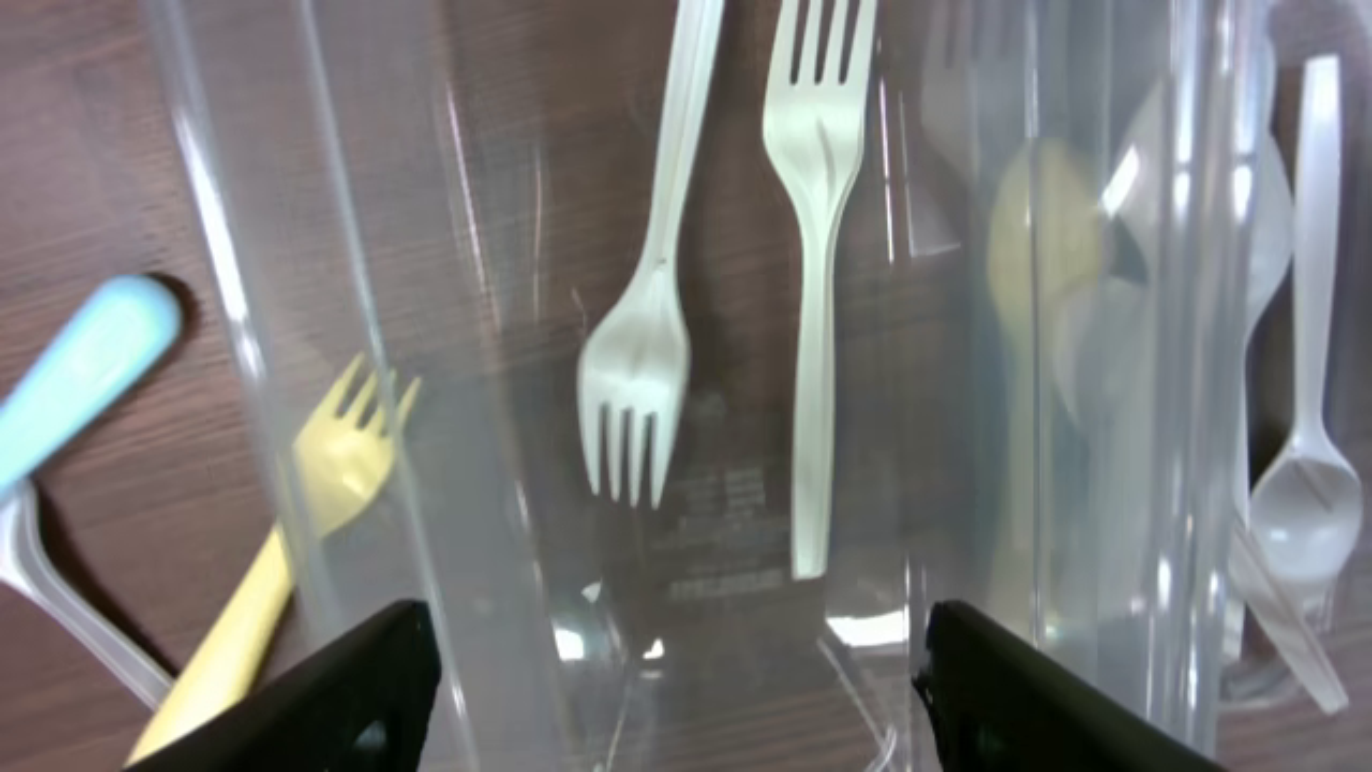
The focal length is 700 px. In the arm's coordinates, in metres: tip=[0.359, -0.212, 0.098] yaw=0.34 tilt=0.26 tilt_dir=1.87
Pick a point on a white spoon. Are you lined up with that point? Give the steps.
White spoon: at (1308, 494)
Spot straight below the gripper: (680, 430)
Gap right in the image ~ 0.183 m
Gap up in the image ~ -0.017 m
Image right, in the arm's axes = (cos(yaw), sin(yaw)) = (cos(0.34), sin(0.34)) = (0.943, 0.333)
Image up, in the arm's axes = (-sin(yaw), cos(yaw)) = (-0.333, 0.943)
Move = gap right * image right + gap up * image up = 0.183 * (0.943, 0.333) + (-0.017) * (-0.333, 0.943) = (0.178, 0.045) m
Goal = tip + move = (0.359, -0.212) + (0.178, 0.045) = (0.537, -0.167) m
Distance to move = sqrt(0.178**2 + 0.045**2) = 0.184 m
Lined up (within 0.02 m)? 0.184 >= 0.02, so no
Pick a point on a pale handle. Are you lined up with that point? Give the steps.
Pale handle: at (1321, 146)
Spot straight below the gripper: (680, 430)
Gap right in the image ~ 0.170 m
Gap up in the image ~ 0.080 m
Image right, in the arm's axes = (cos(yaw), sin(yaw)) = (cos(0.34), sin(0.34)) = (0.943, 0.333)
Image up, in the arm's axes = (-sin(yaw), cos(yaw)) = (-0.333, 0.943)
Move = gap right * image right + gap up * image up = 0.170 * (0.943, 0.333) + 0.080 * (-0.333, 0.943) = (0.134, 0.132) m
Goal = tip + move = (0.359, -0.212) + (0.134, 0.132) = (0.493, -0.080) m
Distance to move = sqrt(0.134**2 + 0.132**2) = 0.188 m
Lined up (within 0.02 m)? 0.188 >= 0.02, so no
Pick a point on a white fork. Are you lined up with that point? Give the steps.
White fork: at (817, 99)
Spot straight below the gripper: (680, 430)
Gap right in the image ~ 0.035 m
Gap up in the image ~ 0.090 m
Image right, in the arm's axes = (cos(yaw), sin(yaw)) = (cos(0.34), sin(0.34)) = (0.943, 0.333)
Image up, in the arm's axes = (-sin(yaw), cos(yaw)) = (-0.333, 0.943)
Move = gap right * image right + gap up * image up = 0.035 * (0.943, 0.333) + 0.090 * (-0.333, 0.943) = (0.003, 0.097) m
Goal = tip + move = (0.359, -0.212) + (0.003, 0.097) = (0.362, -0.115) m
Distance to move = sqrt(0.003**2 + 0.097**2) = 0.097 m
Lined up (within 0.02 m)? 0.097 >= 0.02, so no
